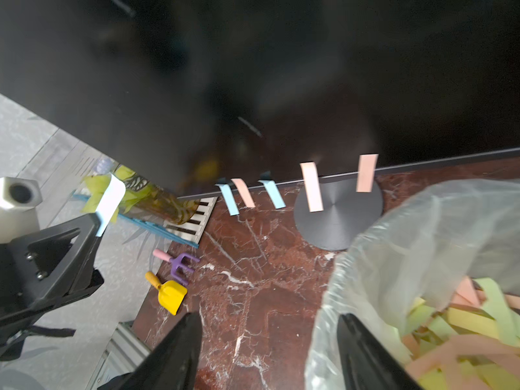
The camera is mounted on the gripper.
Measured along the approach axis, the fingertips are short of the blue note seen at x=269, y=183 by 287 mm.
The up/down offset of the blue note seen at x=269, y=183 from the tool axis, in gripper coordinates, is 63 mm down.
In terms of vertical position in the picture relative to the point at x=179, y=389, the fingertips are further up.
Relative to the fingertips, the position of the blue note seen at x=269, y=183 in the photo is higher.
